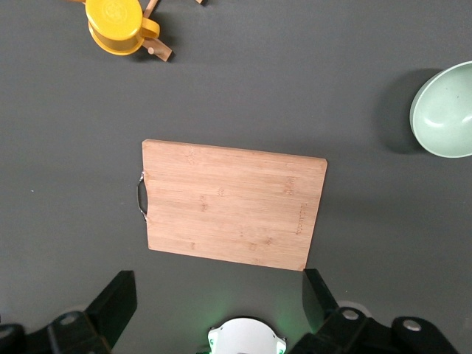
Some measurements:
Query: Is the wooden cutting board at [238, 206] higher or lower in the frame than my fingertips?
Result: higher
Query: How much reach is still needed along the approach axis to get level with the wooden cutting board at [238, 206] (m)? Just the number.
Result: 0.379
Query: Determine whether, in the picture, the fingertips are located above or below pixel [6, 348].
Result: above
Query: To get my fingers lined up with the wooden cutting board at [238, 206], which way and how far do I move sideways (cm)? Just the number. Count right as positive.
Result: +1.0
